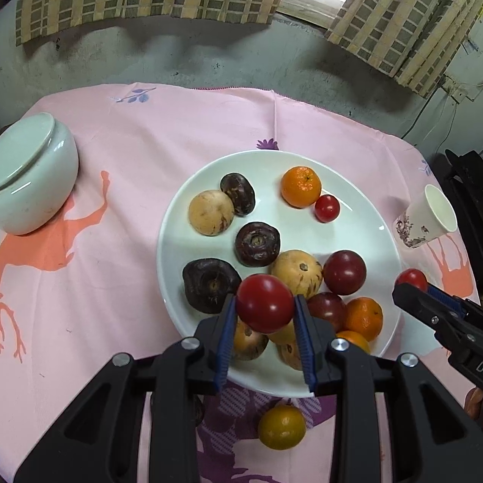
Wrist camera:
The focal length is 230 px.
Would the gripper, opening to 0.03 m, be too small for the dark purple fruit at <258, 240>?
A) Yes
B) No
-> A
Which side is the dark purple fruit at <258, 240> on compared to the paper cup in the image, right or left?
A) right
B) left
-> B
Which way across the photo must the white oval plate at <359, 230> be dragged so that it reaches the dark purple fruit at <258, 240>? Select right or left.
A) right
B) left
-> B
